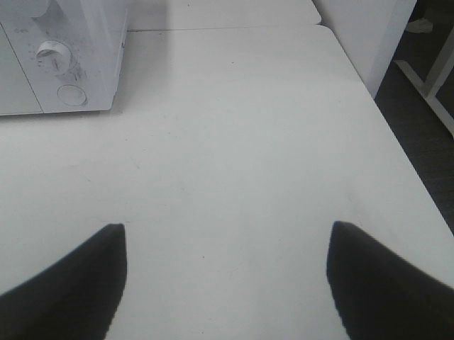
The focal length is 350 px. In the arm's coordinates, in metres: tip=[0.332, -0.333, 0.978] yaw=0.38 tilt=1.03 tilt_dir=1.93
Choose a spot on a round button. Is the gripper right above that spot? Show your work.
Round button: pixel (70, 95)
Going straight down, the gripper lands: below the image
Offset right in the image ≈ -0.195 m
Offset up in the image ≈ 0.313 m
Image right, in the arm's axes = (cos(yaw), sin(yaw)) = (cos(0.38), sin(0.38)) = (0.929, 0.371)
Image up, in the arm's axes = (-sin(yaw), cos(yaw)) = (-0.371, 0.929)
Move = offset right × image right + offset up × image up = -0.195 × (0.929, 0.371) + 0.313 × (-0.371, 0.929) = (-0.297, 0.218) m
New position = tip + move = (0.332, -0.333) + (-0.297, 0.218) = (0.035, -0.115) m
Distance to move = √((-0.297)² + 0.218²) = 0.368 m
Lined up (within 0.02 m)? 0.368 ≥ 0.02, so no
